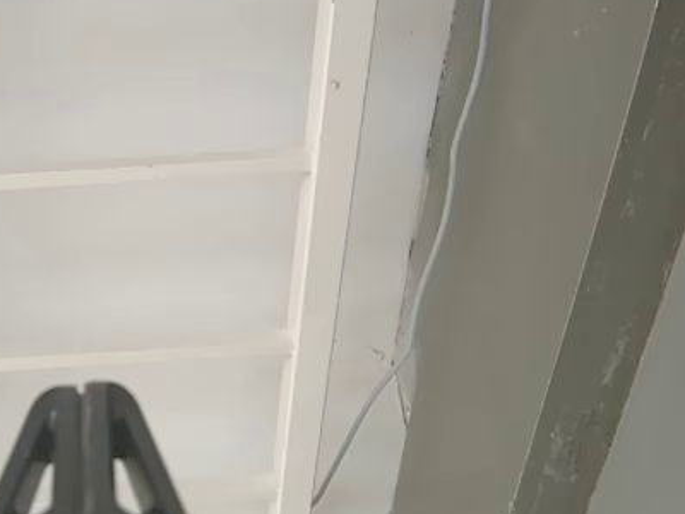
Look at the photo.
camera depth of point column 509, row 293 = 893 millimetres
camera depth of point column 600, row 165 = 756 millimetres
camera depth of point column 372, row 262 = 1166 millimetres
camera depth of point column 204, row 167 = 792 millimetres
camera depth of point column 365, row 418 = 1206 millimetres
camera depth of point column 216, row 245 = 1108 millimetres
